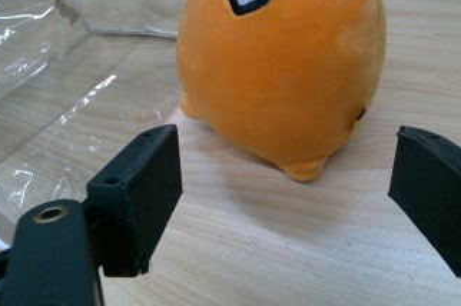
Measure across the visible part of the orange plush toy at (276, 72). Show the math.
True size ≈ 10.8 cm
Edge pixels: (179, 72), (380, 72)
Size in pixels = 380 - 179 = 201 px
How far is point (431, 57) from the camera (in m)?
0.260
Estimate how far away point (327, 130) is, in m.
0.161
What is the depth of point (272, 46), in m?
0.135
